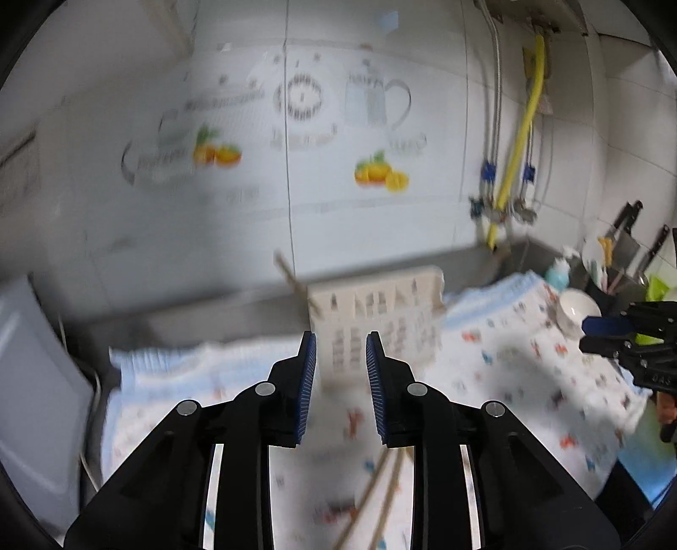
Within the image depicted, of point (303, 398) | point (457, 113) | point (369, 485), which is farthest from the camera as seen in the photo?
point (457, 113)

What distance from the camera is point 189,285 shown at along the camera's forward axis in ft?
1.15

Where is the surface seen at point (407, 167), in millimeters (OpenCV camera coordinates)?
(109, -174, 392)

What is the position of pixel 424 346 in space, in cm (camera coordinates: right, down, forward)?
(12.2, 10.6, 36.0)

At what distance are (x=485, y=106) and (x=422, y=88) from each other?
0.555ft

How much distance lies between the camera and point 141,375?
32.7 cm

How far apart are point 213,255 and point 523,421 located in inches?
20.55

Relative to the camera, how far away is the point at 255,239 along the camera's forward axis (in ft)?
1.18

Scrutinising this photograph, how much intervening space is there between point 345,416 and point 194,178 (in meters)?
0.38

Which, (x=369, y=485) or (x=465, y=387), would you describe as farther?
(x=465, y=387)

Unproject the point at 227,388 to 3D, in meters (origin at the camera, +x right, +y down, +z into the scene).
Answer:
(-0.172, 0.174, 0.344)

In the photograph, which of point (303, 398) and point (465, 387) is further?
point (465, 387)

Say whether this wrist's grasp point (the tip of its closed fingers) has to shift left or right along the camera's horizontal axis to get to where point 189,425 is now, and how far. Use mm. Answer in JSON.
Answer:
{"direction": "left", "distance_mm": 43}

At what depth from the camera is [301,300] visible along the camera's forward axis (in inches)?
15.83

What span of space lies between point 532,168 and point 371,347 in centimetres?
59.4

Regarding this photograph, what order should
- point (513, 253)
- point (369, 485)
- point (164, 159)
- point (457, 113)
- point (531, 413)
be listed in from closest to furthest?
point (369, 485) → point (164, 159) → point (531, 413) → point (457, 113) → point (513, 253)

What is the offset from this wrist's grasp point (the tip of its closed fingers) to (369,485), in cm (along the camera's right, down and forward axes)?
(3.3, 21.0, 9.7)

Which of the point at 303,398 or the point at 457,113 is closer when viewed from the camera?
the point at 303,398

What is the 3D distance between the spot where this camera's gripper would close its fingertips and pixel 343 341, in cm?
18.0

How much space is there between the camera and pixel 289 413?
0.07 meters

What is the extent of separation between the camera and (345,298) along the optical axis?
0.35 metres

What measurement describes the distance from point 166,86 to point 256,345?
403 millimetres

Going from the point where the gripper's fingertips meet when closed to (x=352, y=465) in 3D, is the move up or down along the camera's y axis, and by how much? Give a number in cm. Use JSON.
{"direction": "down", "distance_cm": 19.4}

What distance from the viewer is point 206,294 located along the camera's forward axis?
36.7 cm

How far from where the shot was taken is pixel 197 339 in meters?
0.36

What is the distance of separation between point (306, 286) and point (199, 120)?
11.37 inches

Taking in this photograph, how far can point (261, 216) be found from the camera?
1.140ft
